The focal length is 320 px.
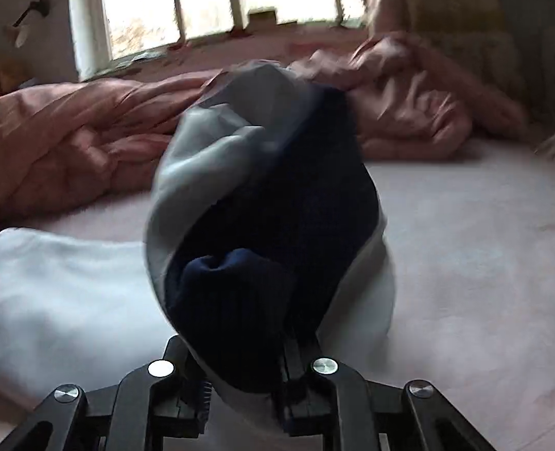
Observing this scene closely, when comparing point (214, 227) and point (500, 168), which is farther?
point (500, 168)

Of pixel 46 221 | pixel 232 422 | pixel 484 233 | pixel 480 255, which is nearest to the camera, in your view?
pixel 232 422

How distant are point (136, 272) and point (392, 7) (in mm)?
1111

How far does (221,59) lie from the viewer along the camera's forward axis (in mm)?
1119

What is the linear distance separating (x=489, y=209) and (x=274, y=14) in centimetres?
109.4

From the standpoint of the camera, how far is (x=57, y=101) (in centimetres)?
47.3

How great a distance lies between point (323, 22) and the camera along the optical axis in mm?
1070

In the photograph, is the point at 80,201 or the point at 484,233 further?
the point at 80,201

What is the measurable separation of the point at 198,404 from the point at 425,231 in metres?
0.337

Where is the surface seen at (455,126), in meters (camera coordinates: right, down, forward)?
(0.380, -0.204, 0.566)

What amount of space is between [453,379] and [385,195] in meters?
0.318

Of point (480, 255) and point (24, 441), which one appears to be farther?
point (480, 255)

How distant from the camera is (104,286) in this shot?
0.806 feet

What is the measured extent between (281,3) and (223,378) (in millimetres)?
1463

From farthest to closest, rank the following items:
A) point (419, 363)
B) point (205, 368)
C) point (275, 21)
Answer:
point (275, 21) → point (419, 363) → point (205, 368)

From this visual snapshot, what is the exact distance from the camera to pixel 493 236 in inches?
12.55

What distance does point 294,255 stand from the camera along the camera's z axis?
0.322 ft

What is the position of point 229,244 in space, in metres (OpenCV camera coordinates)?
(-0.014, 0.005, 0.091)

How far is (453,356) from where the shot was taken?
0.591ft

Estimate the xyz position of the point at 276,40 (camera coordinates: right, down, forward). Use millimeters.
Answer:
(14, -707, 1067)

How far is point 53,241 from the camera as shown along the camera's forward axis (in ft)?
0.942

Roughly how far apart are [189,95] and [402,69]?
1.745ft

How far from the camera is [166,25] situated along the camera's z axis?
1.217m
